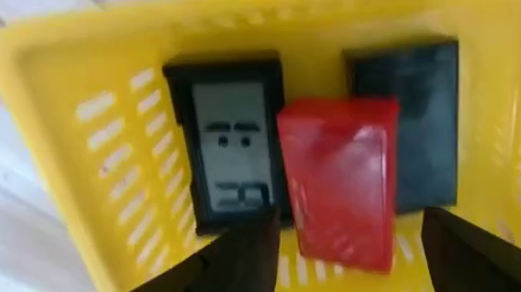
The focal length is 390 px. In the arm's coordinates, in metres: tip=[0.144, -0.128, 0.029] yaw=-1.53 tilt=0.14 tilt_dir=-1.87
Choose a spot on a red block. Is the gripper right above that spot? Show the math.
Red block: at (339, 183)
Going straight down, the gripper lands at: (344, 201)
Error right in the image ≈ -0.003 m
Error up in the image ≈ 0.007 m
Image right, in the arm's axes = (cos(yaw), sin(yaw)) = (cos(-1.53), sin(-1.53)) = (0.041, -0.999)
Image up, in the arm's axes = (-sin(yaw), cos(yaw)) = (0.999, 0.041)
Move = error right · image right + error up · image up = -0.003 · (0.041, -0.999) + 0.007 · (0.999, 0.041) = (0.007, 0.003) m
Goal = tip + move = (0.144, -0.128) + (0.007, 0.003) = (0.151, -0.125) m
Length of the move = √(0.007² + 0.003²) = 0.008 m
Lined up (within 0.02 m)? 0.008 < 0.02, so yes
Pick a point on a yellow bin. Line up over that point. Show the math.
Yellow bin: at (90, 154)
Going straight down, the gripper lands at: (344, 201)
Error right in the image ≈ -0.063 m
Error up in the image ≈ 0.027 m
Image right, in the arm's axes = (cos(yaw), sin(yaw)) = (cos(-1.53), sin(-1.53)) = (0.041, -0.999)
Image up, in the arm's axes = (-sin(yaw), cos(yaw)) = (0.999, 0.041)
Move = error right · image right + error up · image up = -0.063 · (0.041, -0.999) + 0.027 · (0.999, 0.041) = (0.024, 0.064) m
Goal = tip + move = (0.144, -0.128) + (0.024, 0.064) = (0.168, -0.064) m
Length of the move = √(0.024² + 0.064²) = 0.068 m
Lined up to begin with (within 0.02 m)? 0.068 ≥ 0.02, so no
